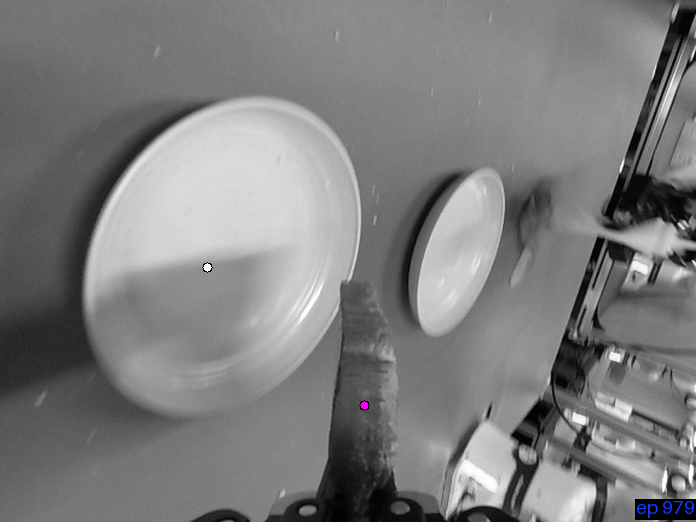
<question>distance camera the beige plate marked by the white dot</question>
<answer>28.1 centimeters</answer>
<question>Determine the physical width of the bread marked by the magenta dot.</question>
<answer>1.9 centimeters</answer>
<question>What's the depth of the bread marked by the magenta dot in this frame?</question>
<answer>13.3 centimeters</answer>
